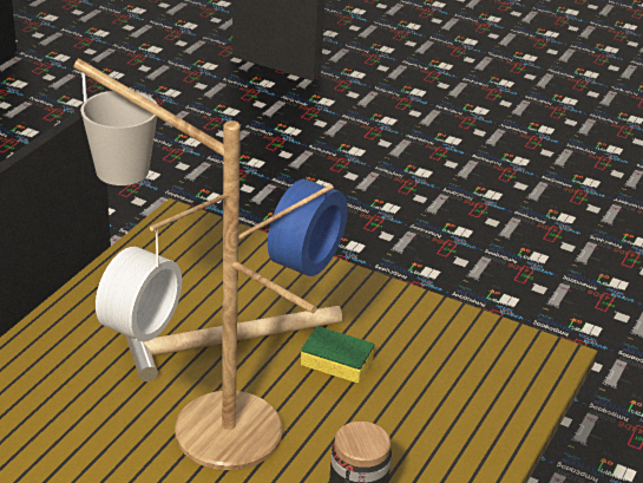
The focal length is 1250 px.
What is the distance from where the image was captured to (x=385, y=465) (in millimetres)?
1506

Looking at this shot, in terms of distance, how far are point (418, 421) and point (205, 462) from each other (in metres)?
0.298

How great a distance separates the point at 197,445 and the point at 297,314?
0.293 metres

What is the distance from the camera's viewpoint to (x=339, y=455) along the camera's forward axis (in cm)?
150.3

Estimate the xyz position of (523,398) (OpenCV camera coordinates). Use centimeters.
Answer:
(27.9, 21.7, 173.8)

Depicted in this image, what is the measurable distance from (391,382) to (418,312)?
16.7 centimetres

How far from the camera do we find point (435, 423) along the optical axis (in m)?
1.688

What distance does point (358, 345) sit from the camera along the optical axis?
176.4cm

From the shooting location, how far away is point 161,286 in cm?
140.9

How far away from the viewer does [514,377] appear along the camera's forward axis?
1.773 meters

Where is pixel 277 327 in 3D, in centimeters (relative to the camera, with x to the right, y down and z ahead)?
(-6.3, 12.5, 180.8)

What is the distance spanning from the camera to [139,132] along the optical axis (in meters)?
1.378

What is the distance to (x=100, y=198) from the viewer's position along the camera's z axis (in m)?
2.172
